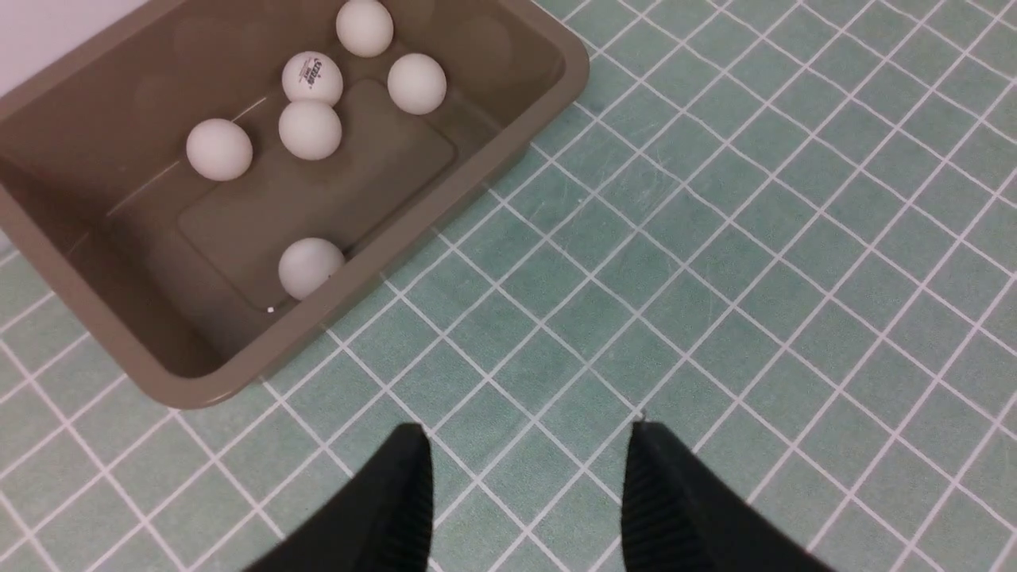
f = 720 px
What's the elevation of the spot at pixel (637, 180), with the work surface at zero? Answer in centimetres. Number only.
0.0

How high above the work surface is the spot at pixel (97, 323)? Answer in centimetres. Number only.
8.9

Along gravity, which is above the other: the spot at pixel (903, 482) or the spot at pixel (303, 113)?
spot at pixel (303, 113)

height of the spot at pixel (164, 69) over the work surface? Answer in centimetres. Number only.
6.8

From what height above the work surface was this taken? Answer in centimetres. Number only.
41.5

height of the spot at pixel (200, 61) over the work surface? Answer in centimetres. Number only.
5.9

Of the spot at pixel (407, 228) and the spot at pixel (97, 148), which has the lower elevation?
spot at pixel (97, 148)

